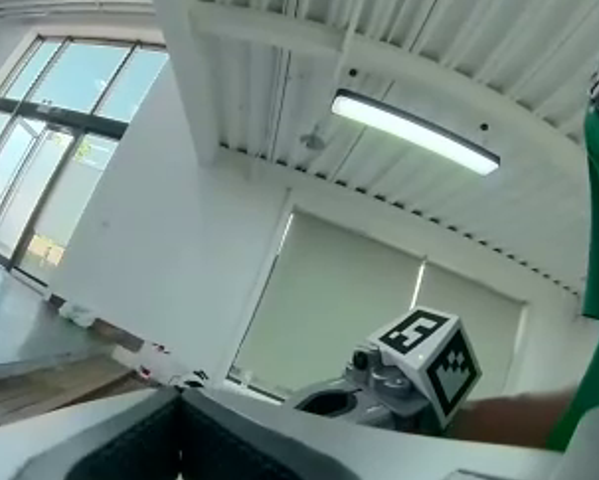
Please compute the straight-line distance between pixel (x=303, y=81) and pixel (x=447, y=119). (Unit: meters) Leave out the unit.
1.08
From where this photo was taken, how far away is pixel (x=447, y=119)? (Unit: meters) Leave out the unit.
2.20
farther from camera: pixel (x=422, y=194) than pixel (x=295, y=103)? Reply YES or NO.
YES.
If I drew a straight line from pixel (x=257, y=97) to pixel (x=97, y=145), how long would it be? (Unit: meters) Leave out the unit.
2.72
